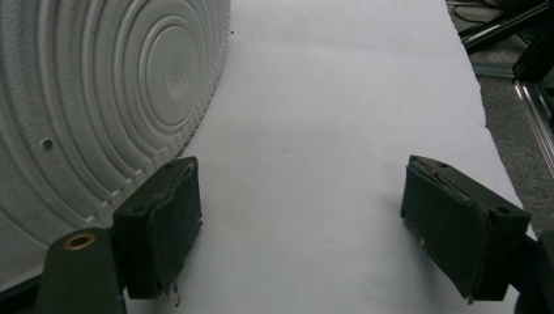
The distance between the camera and the surface at (495, 124) comes out to 967 millimeters.
The Euclidean distance from the surface at (24, 275) to the surface at (375, 287) measures 93 millimeters.
The photo places the surface at (425, 288) at a depth of 92 millimeters.
From the lens, the surface at (24, 275) is about 60 millimeters away.
The nearer to the camera, of the surface at (391, 221) and the surface at (284, 123), is the surface at (391, 221).
From the look of it, the surface at (508, 34) is 1070 millimeters from the camera.
The surface at (375, 287) sits 93 millimeters from the camera.
